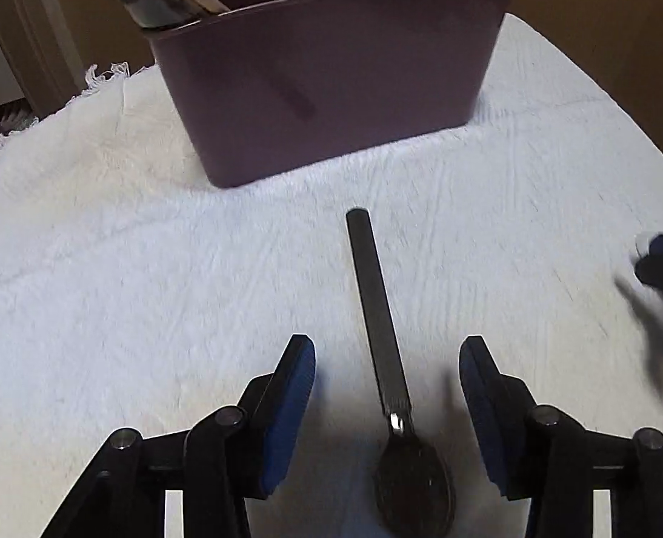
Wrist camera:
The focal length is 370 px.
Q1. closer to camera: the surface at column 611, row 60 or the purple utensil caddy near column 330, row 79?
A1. purple utensil caddy near column 330, row 79

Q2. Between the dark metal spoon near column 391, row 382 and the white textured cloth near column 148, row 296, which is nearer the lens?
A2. dark metal spoon

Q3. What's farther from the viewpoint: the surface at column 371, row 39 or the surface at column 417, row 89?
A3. surface at column 417, row 89

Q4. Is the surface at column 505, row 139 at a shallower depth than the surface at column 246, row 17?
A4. no

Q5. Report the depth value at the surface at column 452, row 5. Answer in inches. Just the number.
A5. 5.5

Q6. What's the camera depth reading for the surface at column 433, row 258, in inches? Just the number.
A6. 7.0

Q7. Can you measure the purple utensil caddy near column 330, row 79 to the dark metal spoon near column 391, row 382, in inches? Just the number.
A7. 5.6

